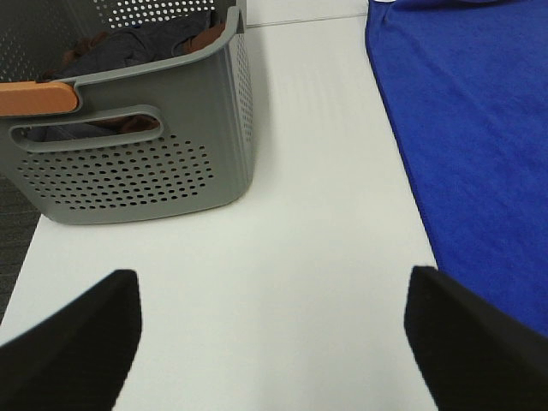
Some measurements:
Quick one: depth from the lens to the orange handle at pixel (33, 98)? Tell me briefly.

The camera is 30.4cm from the orange handle at pixel (33, 98).

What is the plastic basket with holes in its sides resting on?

The basket is resting on a white tabletop.

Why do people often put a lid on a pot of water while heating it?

To make it boil faster

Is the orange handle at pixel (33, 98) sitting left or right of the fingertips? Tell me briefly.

Hmm, left.

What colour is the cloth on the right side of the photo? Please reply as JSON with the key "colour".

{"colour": "blue"}

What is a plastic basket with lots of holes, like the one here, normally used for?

Holding or carrying laundry

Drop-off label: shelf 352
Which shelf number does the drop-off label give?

The label gives shelf 352.

